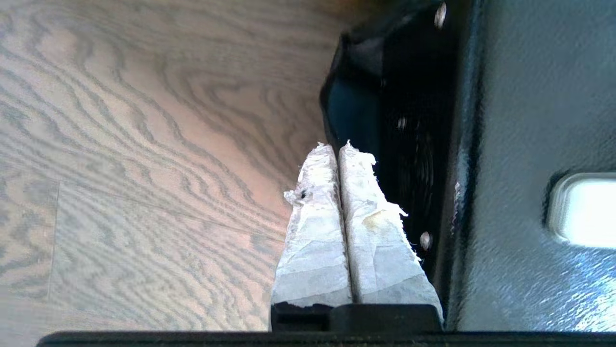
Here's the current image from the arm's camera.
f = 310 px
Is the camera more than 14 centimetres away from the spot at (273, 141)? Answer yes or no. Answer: Yes
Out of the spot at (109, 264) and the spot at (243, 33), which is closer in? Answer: The spot at (243, 33)
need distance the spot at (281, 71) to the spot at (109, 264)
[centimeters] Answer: 24.3 centimetres
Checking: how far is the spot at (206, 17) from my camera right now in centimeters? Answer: 24.3 centimetres
